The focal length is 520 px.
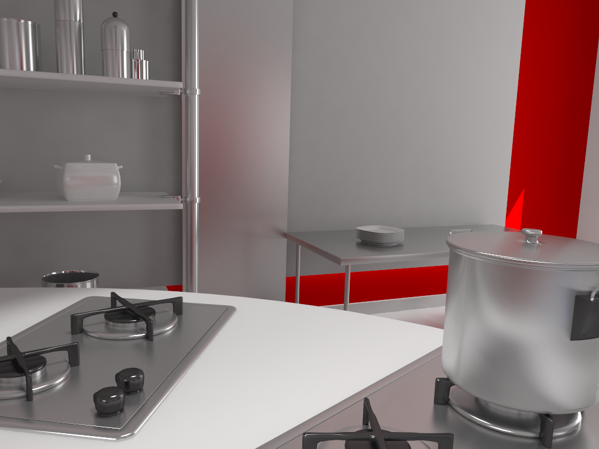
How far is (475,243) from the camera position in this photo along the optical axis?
59 cm

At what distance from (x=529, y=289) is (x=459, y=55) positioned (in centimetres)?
315

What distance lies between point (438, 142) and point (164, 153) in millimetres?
1757

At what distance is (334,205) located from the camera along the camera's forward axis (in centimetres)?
317

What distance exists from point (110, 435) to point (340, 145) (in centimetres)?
271

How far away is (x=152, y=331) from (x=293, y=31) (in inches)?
96.9

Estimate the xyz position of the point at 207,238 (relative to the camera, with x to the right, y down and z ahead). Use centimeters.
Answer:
(-50, 7, 283)

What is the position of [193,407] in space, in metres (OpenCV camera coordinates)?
(-0.12, 0.22, 0.61)

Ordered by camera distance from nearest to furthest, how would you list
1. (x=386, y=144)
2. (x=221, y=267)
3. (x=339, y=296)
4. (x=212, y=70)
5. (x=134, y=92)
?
(x=134, y=92) → (x=212, y=70) → (x=221, y=267) → (x=386, y=144) → (x=339, y=296)

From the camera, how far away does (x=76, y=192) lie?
2.20 meters

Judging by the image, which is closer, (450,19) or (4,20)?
(4,20)

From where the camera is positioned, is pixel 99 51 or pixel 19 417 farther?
pixel 99 51

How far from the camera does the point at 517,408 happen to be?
0.55 m

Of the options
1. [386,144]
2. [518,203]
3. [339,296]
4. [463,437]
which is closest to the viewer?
[463,437]

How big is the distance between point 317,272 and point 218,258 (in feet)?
2.17

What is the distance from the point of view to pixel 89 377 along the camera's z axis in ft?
2.19

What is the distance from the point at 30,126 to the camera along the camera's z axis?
2.48m

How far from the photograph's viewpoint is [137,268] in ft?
9.11

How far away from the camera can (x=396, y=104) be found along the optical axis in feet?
10.6

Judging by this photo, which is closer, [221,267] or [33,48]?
[33,48]

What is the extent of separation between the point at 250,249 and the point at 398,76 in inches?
55.3

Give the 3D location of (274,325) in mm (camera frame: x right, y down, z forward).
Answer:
(-44, 174, 896)

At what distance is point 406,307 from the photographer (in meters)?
3.85
